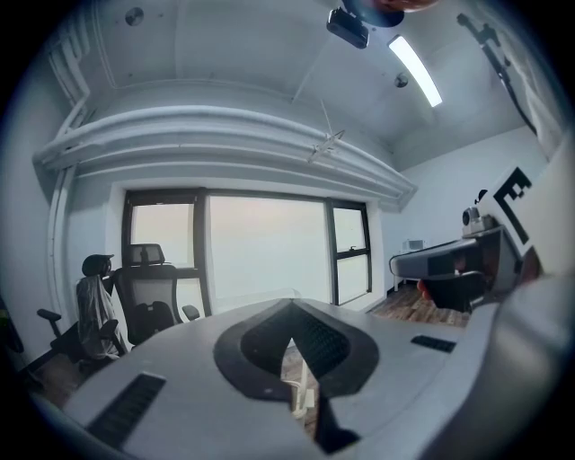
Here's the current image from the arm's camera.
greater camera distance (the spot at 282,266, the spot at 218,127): spot at 282,266
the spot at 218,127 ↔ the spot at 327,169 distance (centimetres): 129
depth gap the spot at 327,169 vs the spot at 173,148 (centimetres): 70
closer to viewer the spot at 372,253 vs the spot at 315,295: spot at 315,295
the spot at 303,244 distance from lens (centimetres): 179
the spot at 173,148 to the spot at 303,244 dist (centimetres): 180
